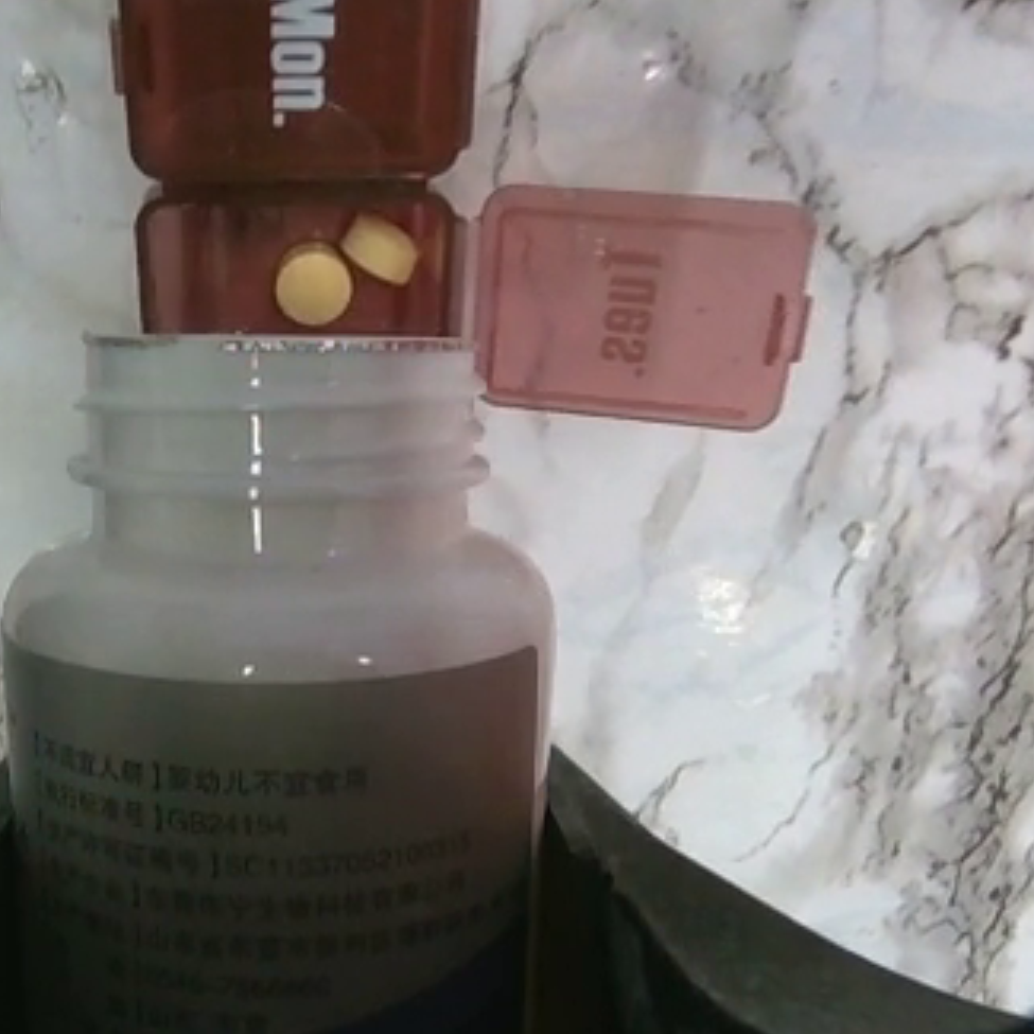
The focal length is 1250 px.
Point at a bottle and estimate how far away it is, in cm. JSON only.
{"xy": [281, 682], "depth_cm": 9.5}
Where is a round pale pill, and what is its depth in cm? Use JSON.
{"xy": [380, 246], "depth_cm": 15.2}
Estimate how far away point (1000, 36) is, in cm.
16.4
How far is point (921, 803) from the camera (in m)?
0.233
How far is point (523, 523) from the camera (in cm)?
19.6
